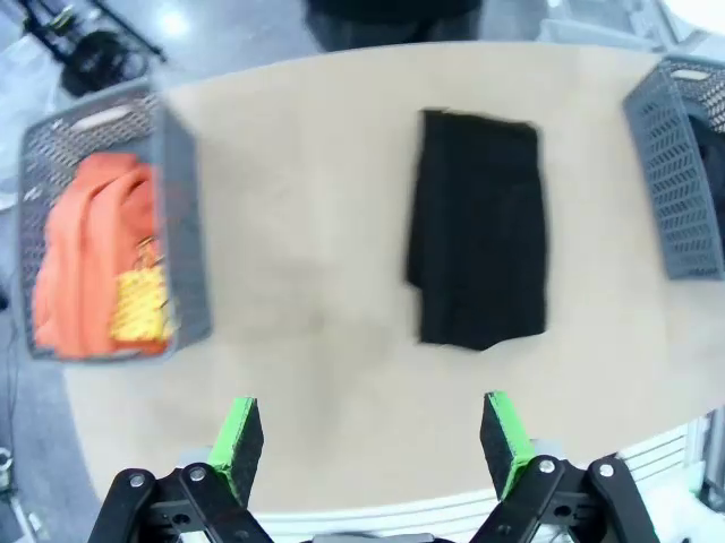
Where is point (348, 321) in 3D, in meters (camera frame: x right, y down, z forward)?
(-0.016, 0.057, 0.473)

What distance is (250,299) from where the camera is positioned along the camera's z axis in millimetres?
477

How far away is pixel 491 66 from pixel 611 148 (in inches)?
8.01

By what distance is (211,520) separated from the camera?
7.6 cm

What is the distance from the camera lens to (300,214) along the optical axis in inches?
18.96

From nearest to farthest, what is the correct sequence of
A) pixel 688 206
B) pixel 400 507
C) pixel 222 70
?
pixel 688 206
pixel 400 507
pixel 222 70

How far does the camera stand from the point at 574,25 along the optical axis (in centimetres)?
128.0

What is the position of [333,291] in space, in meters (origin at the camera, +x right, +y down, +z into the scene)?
(-0.033, 0.022, 0.476)

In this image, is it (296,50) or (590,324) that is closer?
(590,324)

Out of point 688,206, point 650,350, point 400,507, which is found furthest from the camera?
point 400,507

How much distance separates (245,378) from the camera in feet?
1.551

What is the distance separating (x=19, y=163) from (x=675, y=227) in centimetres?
84.5

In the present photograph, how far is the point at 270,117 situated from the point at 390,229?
0.695ft

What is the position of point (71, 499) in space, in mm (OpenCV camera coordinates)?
(-1342, 1051, 1334)

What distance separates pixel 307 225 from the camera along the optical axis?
0.481 m

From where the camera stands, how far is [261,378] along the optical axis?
472 millimetres

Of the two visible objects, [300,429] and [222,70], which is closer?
[300,429]

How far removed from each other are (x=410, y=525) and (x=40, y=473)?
6.125ft

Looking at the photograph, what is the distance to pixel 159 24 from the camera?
1447 millimetres

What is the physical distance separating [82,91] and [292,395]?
5.881ft

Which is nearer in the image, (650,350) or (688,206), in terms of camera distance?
(688,206)

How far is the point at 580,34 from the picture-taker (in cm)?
128.6

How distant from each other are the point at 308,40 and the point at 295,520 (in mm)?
1577
